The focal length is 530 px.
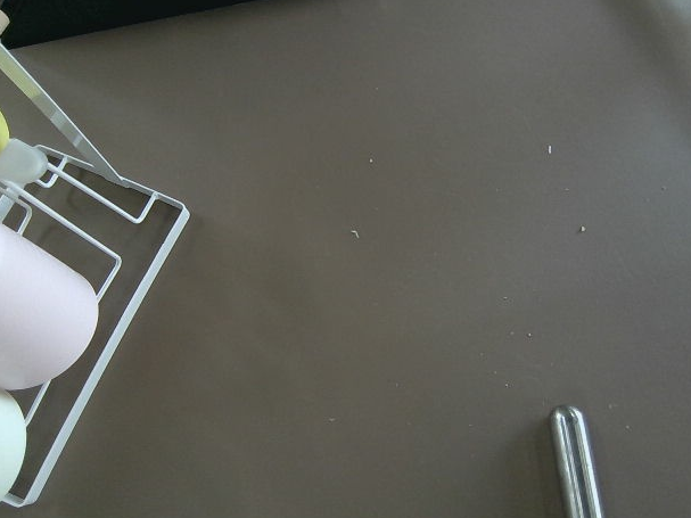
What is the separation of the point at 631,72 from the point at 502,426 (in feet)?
1.060

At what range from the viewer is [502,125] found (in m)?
0.440

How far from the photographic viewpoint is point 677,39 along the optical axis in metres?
0.471

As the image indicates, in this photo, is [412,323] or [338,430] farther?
[412,323]

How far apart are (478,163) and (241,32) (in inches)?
9.14

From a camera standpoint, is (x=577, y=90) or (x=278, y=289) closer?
(x=278, y=289)

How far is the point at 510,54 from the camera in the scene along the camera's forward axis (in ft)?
1.512

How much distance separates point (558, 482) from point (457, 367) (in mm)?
101

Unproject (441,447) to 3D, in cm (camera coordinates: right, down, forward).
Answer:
(6.6, 13.0, 36.3)

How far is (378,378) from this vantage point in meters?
0.376

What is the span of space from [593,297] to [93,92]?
0.430 m

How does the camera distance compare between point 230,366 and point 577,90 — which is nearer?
point 230,366

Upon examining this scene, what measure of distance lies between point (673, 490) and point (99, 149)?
0.491 meters

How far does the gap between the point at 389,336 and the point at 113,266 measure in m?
0.211

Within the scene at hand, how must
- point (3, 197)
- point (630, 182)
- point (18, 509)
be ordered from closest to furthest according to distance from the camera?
point (18, 509), point (3, 197), point (630, 182)

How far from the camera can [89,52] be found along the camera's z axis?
44.8 cm

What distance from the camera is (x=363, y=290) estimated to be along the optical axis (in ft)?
1.295

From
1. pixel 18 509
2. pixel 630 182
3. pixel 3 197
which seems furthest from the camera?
pixel 630 182

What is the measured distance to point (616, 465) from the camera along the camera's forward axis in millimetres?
364

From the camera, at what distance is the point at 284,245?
0.403 meters

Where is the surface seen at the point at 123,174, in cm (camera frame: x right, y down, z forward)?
(-17.5, -6.6, 41.6)

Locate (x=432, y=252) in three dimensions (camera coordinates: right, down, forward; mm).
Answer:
(66, -5, 405)

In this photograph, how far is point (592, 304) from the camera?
39.7cm
